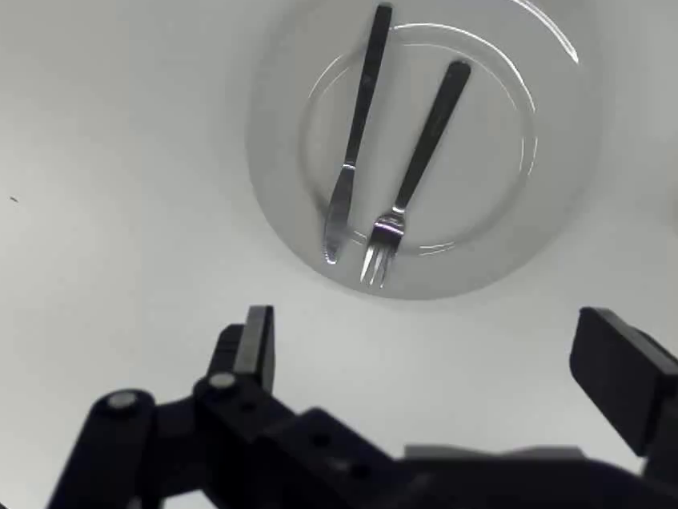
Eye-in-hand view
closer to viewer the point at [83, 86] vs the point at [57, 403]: the point at [83, 86]
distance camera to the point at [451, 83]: 15.7 in
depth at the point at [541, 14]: 14.4 in
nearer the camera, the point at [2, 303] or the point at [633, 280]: the point at [633, 280]
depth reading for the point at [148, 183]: 18.9 in
